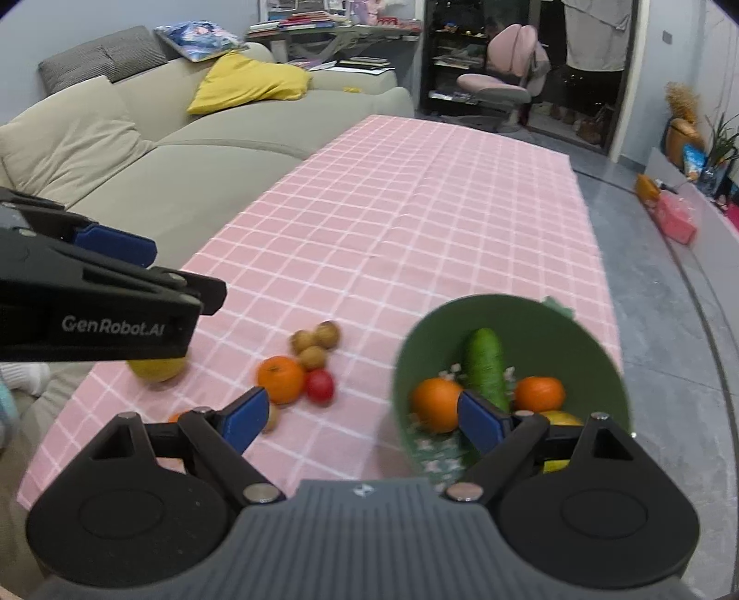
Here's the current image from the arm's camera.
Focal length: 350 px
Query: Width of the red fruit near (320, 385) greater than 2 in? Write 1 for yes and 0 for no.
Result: 0
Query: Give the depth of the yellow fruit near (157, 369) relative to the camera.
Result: 11.1 in
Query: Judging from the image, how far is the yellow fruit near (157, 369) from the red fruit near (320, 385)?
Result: 6.3 in
